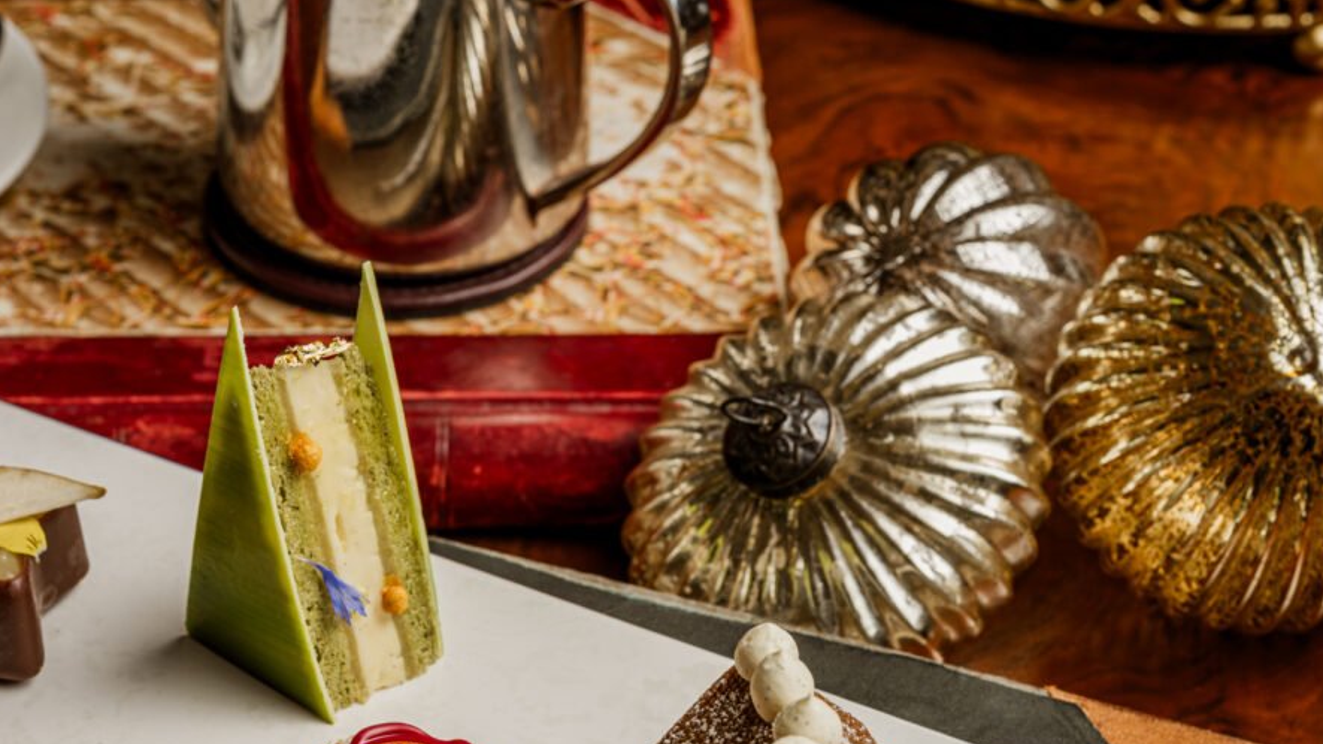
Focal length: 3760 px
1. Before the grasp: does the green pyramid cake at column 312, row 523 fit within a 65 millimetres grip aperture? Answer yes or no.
yes
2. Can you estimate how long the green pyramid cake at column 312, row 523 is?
82 millimetres
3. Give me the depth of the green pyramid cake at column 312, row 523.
684 millimetres
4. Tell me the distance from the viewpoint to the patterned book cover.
813 millimetres
